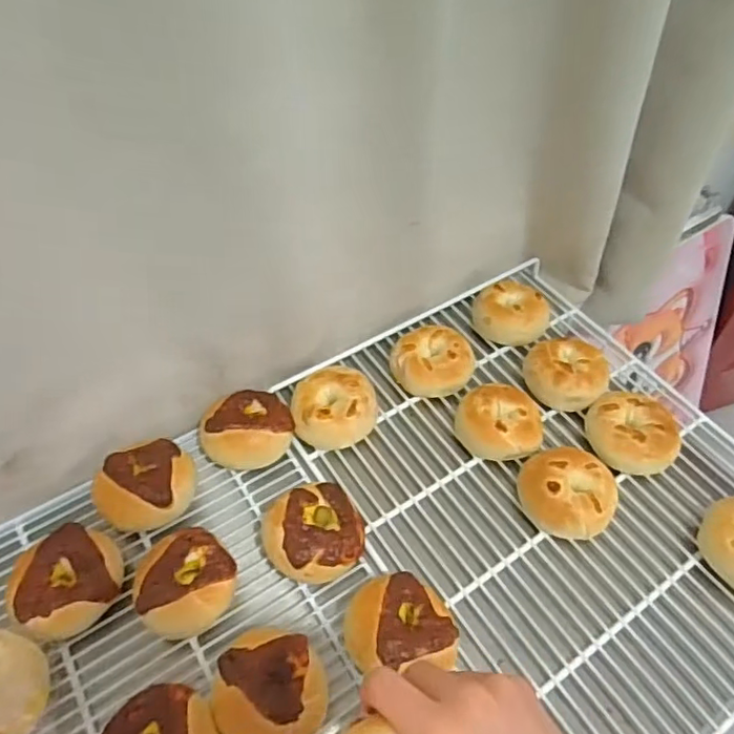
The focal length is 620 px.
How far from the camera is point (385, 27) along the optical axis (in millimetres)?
551

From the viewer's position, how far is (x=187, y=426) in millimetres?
759

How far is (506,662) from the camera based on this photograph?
63.3 centimetres

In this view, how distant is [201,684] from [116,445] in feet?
0.885

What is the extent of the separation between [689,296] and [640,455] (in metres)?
0.640

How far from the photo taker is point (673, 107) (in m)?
0.754

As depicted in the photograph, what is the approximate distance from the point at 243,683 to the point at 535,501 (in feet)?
1.174

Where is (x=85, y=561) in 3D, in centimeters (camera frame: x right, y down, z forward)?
(-28.3, 19.6, 64.3)

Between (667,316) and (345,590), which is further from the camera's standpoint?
(667,316)

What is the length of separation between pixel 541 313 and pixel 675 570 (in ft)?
1.201

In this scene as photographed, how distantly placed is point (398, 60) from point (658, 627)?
63.0 centimetres

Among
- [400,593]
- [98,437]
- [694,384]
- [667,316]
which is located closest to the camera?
[400,593]

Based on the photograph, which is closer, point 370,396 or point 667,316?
point 370,396

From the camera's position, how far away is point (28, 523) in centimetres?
70.5

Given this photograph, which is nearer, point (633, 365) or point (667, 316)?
point (633, 365)

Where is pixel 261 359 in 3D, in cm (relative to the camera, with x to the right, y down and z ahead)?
(-12.8, -0.9, 77.3)

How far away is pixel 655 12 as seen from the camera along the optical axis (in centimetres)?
60.3

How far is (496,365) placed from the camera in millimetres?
864

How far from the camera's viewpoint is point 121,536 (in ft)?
2.355

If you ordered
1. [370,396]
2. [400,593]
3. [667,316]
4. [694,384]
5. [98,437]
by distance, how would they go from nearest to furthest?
[400,593] < [98,437] < [370,396] < [667,316] < [694,384]

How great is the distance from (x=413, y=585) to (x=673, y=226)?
59.2 cm

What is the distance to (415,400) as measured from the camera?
82.6 cm

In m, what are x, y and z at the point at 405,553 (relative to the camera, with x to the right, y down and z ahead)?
(0.044, 0.210, 0.701)
